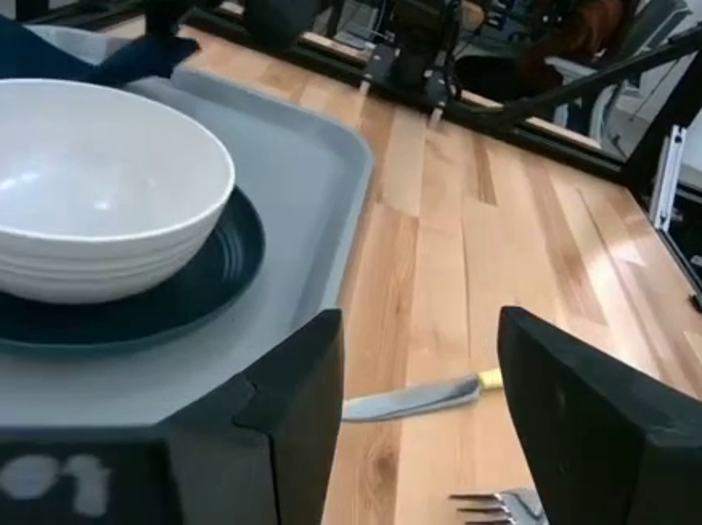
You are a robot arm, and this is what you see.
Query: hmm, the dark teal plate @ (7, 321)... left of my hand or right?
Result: left
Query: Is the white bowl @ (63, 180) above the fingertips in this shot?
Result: yes
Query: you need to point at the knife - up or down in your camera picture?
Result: down
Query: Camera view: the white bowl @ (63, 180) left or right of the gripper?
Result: left
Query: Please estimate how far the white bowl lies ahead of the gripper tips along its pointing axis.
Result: approx. 20.2cm
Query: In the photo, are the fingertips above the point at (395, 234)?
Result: no
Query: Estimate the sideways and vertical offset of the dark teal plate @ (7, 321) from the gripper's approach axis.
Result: 18.2cm to the left / 6.1cm down
